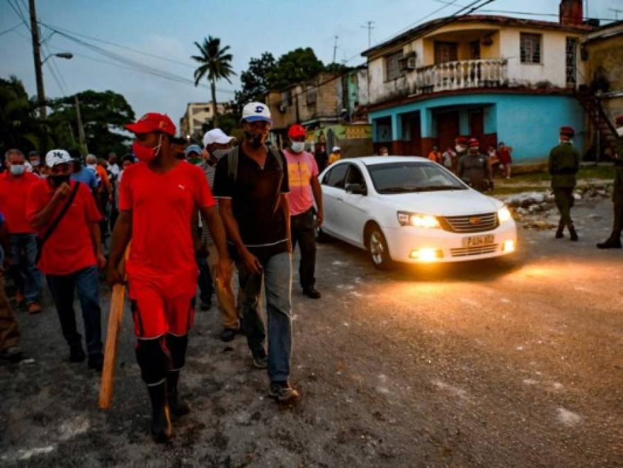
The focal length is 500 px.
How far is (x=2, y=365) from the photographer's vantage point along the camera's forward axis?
4.32 m

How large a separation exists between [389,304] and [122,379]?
2857mm

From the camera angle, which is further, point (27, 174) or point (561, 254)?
point (561, 254)

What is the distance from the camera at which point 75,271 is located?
4.05m

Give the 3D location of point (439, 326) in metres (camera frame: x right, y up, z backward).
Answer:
(1.21, -0.87, -4.72)

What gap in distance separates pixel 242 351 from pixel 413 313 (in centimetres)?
183

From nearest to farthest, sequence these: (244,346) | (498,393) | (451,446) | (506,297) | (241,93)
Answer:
(451,446), (498,393), (244,346), (506,297), (241,93)

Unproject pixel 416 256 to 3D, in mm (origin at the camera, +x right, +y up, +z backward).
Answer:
(1346, -283, -6371)

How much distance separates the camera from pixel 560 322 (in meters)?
4.68

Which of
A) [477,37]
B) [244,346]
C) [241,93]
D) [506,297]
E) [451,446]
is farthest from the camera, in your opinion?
[241,93]

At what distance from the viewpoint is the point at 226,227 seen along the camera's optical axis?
10.7 ft

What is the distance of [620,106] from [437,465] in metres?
24.6

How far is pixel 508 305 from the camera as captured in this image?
5.27 m

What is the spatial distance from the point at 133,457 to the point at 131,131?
5.99 feet

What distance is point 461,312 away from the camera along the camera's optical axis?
16.7ft

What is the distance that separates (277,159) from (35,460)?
2324mm

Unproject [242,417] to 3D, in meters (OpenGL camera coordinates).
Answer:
(-0.45, -1.18, -3.21)

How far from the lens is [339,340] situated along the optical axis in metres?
4.48

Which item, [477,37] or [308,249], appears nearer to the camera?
[308,249]

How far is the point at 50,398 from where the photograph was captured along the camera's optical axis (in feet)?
11.9

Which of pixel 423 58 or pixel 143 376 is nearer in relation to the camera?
pixel 143 376

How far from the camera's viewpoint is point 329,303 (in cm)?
563

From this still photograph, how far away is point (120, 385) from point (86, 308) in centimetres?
73
